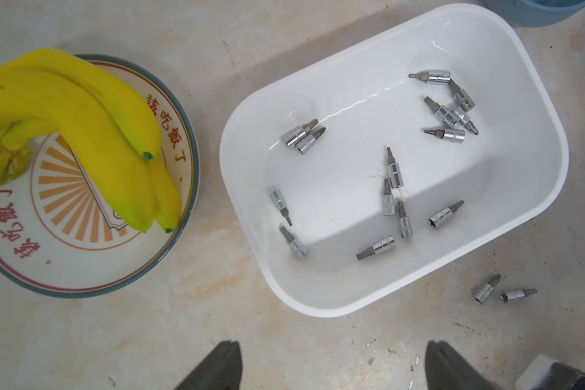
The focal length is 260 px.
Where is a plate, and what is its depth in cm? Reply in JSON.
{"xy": [504, 171], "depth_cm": 23.3}
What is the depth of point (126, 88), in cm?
20.0
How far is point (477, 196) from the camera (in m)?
0.242
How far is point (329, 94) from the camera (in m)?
0.219
